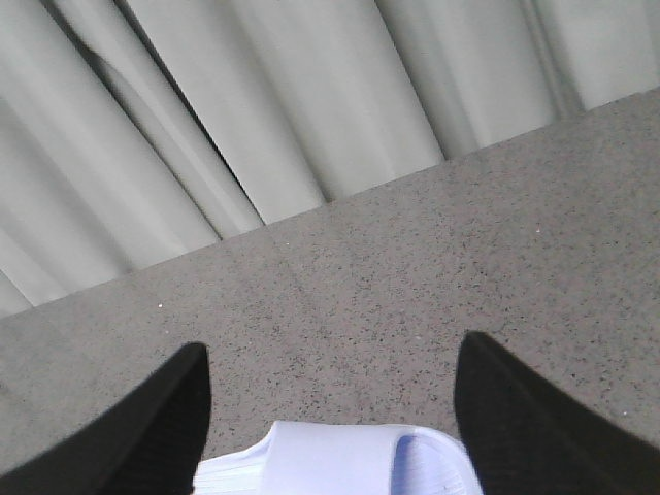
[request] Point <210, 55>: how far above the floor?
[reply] 22.9 centimeters
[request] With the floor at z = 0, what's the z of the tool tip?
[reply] 20.6 centimeters
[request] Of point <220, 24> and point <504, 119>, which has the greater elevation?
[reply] Point <220, 24>
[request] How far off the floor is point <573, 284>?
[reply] 0.0 centimeters
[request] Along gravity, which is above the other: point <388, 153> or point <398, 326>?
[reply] Point <388, 153>
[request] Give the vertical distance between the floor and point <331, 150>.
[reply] 6.1 centimeters
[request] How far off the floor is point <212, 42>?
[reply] 24.0 centimeters
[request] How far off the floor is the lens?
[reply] 28.7 centimeters
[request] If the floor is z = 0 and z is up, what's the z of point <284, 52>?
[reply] 19.5 centimeters
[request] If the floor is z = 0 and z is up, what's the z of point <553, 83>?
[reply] 3.9 centimeters
